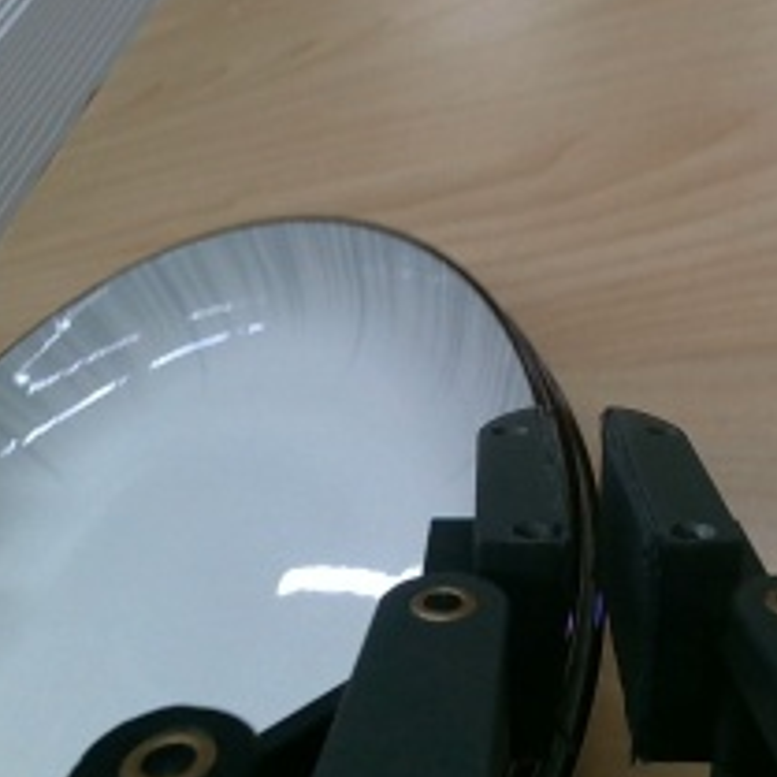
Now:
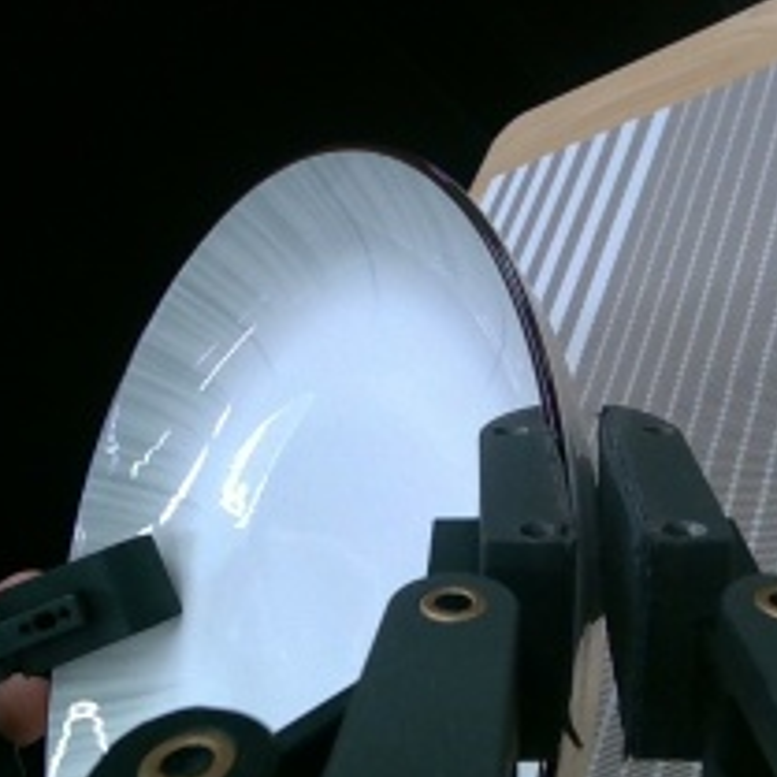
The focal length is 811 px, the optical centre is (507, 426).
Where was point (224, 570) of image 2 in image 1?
out of view
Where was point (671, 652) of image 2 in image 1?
on the gripper
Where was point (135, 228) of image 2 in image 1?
out of view
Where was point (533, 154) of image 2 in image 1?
out of view
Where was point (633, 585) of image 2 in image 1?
on the gripper
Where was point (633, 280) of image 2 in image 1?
out of view
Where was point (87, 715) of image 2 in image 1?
out of view
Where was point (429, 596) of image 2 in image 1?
on the gripper
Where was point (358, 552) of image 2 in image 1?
out of view
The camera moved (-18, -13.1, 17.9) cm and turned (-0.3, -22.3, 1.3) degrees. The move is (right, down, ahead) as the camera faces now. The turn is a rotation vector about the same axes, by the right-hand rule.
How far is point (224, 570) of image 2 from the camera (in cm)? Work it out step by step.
In image 1: out of view, so can't triangulate
Depth by eye ~ 20.0 cm
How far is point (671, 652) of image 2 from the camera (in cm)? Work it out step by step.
In image 1: it moves with the camera, so can't triangulate
Depth by eye ~ 7.5 cm
